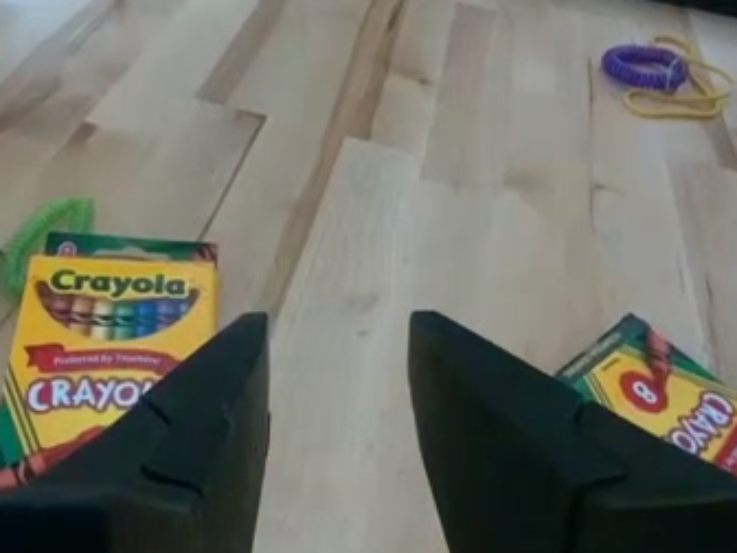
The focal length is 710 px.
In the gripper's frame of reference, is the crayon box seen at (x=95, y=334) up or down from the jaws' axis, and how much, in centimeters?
Go 7.2 centimeters down.

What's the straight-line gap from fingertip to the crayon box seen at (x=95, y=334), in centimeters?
Close to 16.5 centimeters.

